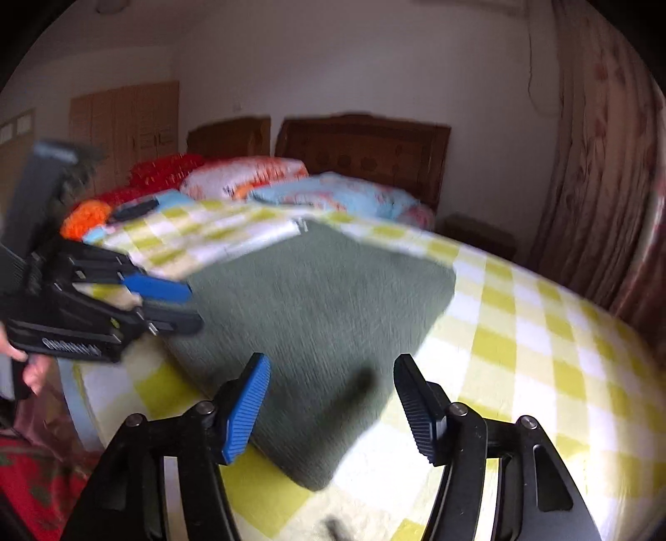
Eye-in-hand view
1. The surface at [311, 467] and the garment at [325, 300]: distance in mm? No need to be exact. Answer in JSON.
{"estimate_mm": 127}
2. How far off is the garment at [325, 300] from whoever took this picture in mm? No need to be exact. Answer in JSON.
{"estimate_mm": 207}
3. How far away does the surface at [143, 195] sit from the point where this was shot in mm? No need to be exact. Answer in JSON.
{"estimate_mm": 1554}
4. Depth to the surface at [416, 184], please. Report lengths in mm. No need to be exact. Answer in JSON.
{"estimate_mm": 1576}
5. Along the camera's optical axis, how much farther is the surface at [352, 211] than the surface at [315, 364] in mm? No need to be exact. Answer in JSON.
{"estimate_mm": 870}
